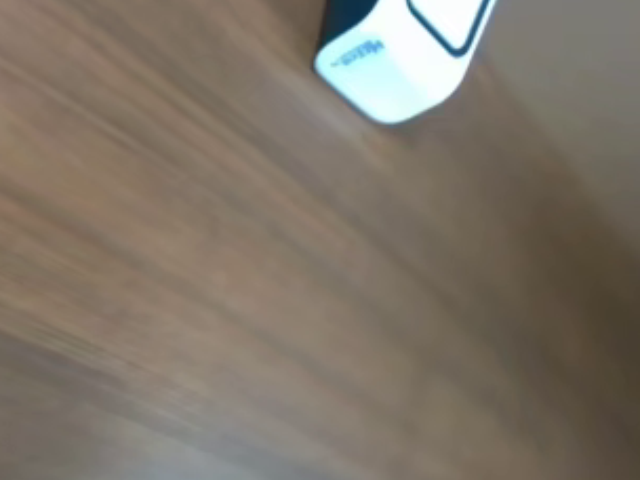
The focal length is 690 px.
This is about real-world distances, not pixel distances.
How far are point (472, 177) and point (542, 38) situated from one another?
12.4 cm

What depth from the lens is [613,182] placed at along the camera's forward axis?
28.56 inches

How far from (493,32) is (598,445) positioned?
414 millimetres

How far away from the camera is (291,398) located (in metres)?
0.38

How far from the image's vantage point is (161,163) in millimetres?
340

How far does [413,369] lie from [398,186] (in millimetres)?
129

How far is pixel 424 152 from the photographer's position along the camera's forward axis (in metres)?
0.53

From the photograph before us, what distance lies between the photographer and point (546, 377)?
0.64 m

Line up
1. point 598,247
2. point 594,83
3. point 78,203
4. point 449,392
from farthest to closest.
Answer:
1. point 598,247
2. point 594,83
3. point 449,392
4. point 78,203

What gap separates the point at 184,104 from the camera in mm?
358

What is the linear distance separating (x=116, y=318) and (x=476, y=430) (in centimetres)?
33.0

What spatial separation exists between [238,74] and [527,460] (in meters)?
0.41

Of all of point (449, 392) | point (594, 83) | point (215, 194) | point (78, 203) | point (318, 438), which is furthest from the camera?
point (594, 83)

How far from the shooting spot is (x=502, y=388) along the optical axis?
57.4cm

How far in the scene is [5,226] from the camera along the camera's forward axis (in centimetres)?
27.1

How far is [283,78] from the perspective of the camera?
423 mm

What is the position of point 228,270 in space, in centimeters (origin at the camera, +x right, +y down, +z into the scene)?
(-5.0, 1.7, 36.3)

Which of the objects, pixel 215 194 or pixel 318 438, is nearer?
pixel 215 194

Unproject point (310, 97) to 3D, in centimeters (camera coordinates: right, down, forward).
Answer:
(-0.8, -8.8, 43.9)

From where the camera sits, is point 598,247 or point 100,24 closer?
point 100,24

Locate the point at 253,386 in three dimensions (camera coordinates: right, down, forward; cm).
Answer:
(-3.6, 7.9, 36.4)

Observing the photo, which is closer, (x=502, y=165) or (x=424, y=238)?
(x=424, y=238)

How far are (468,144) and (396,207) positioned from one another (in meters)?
0.13
